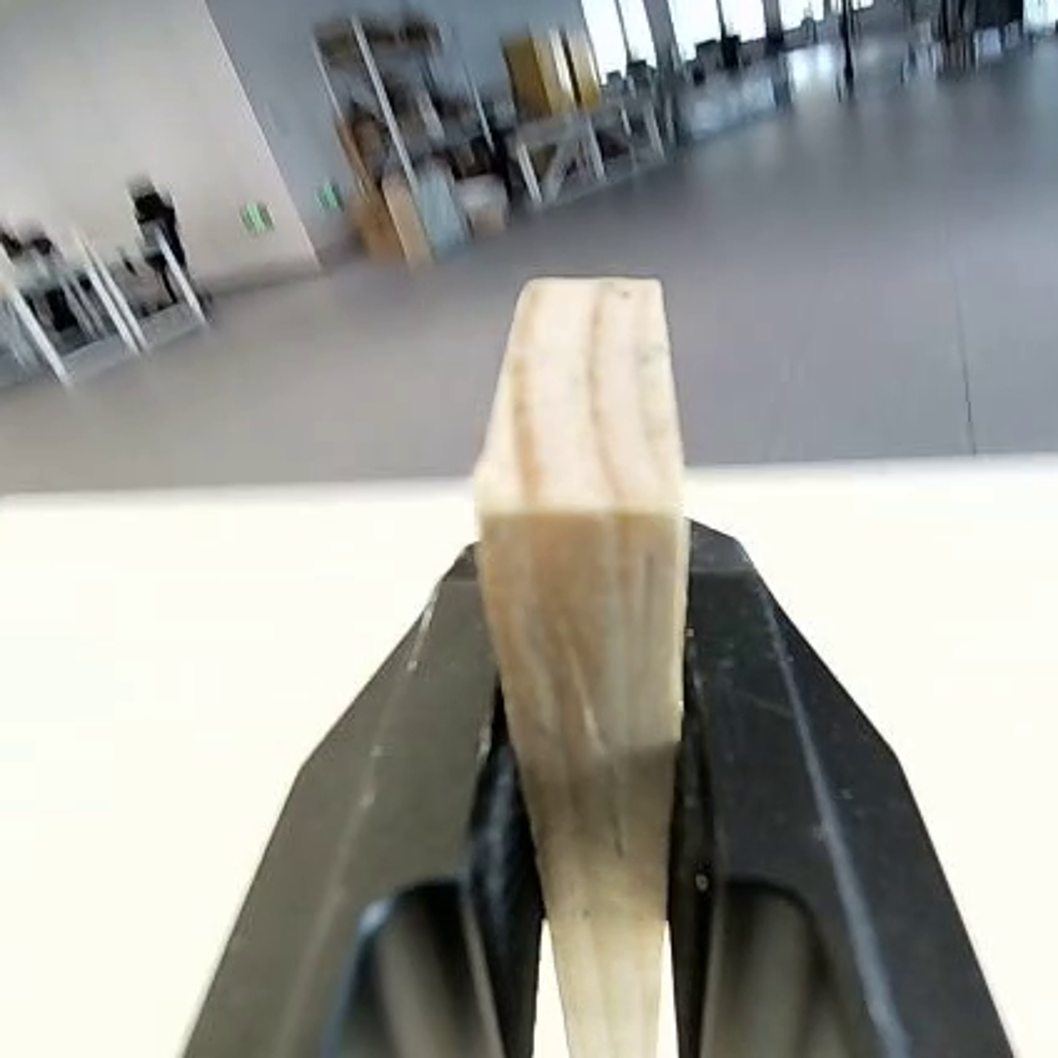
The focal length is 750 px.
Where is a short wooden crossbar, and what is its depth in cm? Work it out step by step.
Position in the image: (585, 435)
Edge pixels: (497, 668), (682, 668)
Apparent size = 682 - 497 = 185 px
Actual size ≈ 1.5 cm
Distance = focal length × actual size / apparent size = 750 × 1.5 / 185 = 6.1 cm
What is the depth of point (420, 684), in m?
0.065
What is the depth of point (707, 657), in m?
0.066
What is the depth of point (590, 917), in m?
0.072
